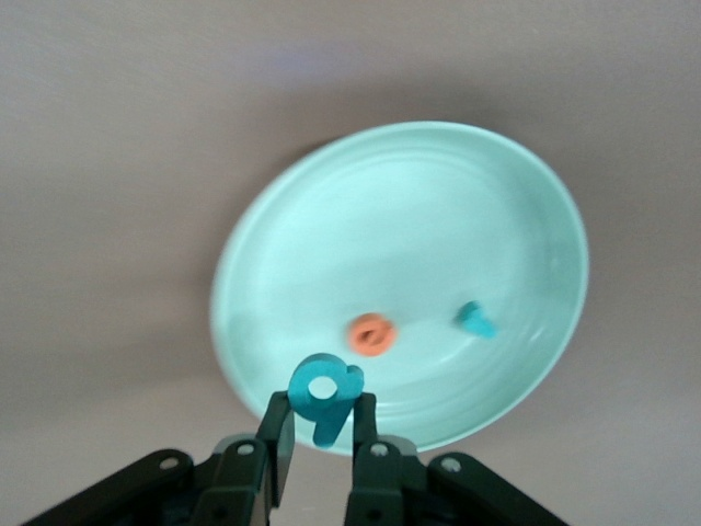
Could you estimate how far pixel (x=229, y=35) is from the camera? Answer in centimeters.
Approximately 18.4 centimeters.
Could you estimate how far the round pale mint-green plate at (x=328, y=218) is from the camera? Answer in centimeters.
Approximately 21.5 centimeters.
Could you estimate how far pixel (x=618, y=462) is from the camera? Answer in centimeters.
Approximately 33.8 centimeters.
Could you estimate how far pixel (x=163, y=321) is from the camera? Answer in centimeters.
Approximately 23.4 centimeters.
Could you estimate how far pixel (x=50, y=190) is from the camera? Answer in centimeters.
Approximately 19.9 centimeters.
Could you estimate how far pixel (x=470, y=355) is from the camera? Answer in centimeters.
Approximately 26.6 centimeters.
